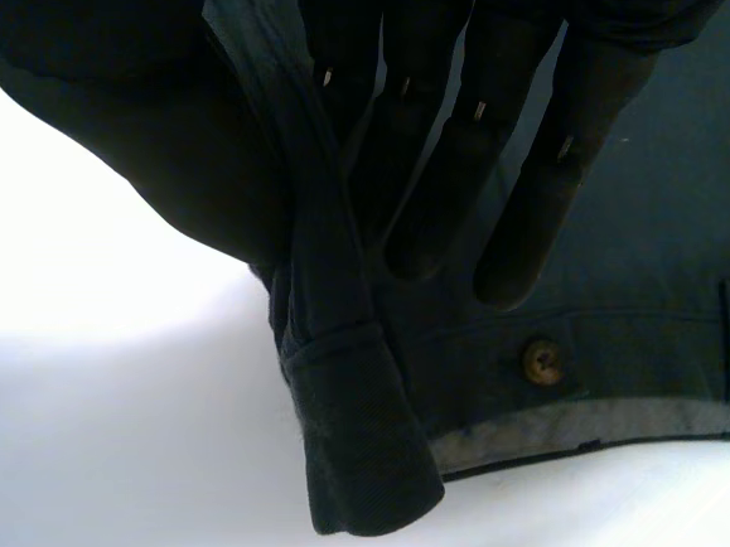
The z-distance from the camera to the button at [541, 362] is 21 cm.
